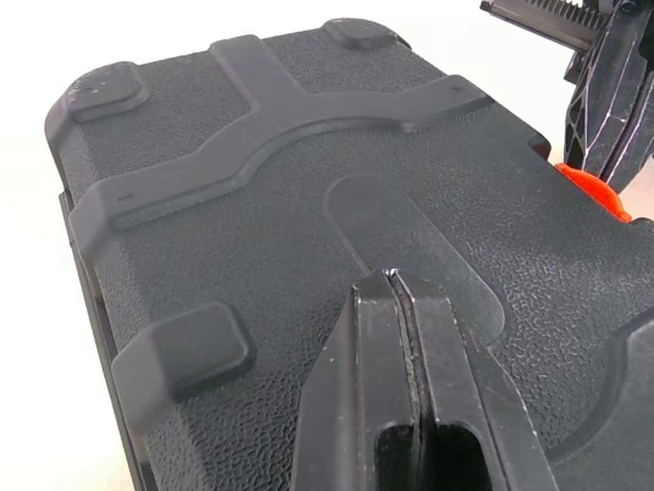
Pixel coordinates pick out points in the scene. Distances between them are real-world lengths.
The estimated distance from the spot at x=622, y=7 to the spot at x=622, y=270 is 9.7 cm.
From the viewpoint of this photo, the spot at x=622, y=7 is 16.2 cm away.
A string stretched from the spot at x=301, y=315 to the spot at x=205, y=64 would measure 9.9 cm.
Looking through the camera, the spot at x=172, y=275 is about 13.0 cm away.
From where the picture was taken, the spot at x=622, y=270 is about 12.7 cm away.
The scene depth at the spot at x=131, y=325 is 12.5 cm.
The estimated depth of the spot at x=330, y=276 from the camera is 12.6 cm.
